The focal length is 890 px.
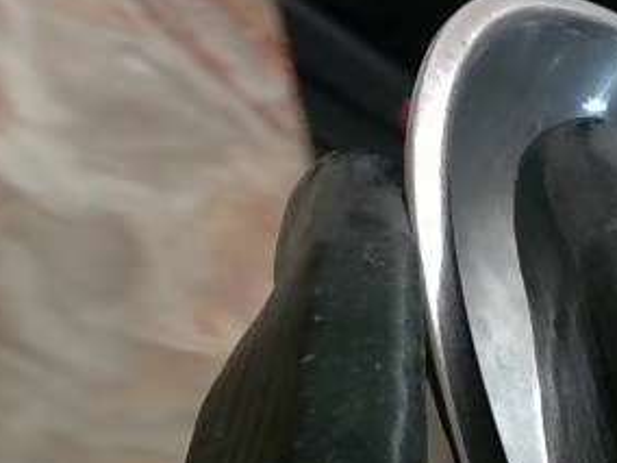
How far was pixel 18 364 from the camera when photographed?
28.7cm

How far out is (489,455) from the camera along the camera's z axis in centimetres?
7.2

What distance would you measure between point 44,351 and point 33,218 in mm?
67

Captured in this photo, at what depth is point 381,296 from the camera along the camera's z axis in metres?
0.070

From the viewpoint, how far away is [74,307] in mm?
322

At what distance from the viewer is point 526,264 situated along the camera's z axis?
94mm

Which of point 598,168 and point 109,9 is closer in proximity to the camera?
point 598,168

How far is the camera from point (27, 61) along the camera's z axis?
0.434m

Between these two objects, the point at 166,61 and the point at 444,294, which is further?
the point at 166,61

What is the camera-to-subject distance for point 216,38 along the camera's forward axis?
0.625 meters

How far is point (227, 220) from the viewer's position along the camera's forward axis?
435 millimetres

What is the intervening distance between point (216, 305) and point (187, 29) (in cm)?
28.5

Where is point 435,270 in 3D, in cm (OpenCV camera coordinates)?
(1.2, 0.4, 8.4)

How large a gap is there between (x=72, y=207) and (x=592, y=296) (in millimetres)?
319

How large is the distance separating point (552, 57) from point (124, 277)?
22.7 cm

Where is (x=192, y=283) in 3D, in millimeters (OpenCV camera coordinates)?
(-47, 21, 377)

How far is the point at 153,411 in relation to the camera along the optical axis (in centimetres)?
30.7

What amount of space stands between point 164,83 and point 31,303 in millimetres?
229

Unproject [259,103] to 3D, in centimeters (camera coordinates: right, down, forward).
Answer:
(-3.1, -8.4, 58.1)

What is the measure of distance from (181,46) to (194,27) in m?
0.045
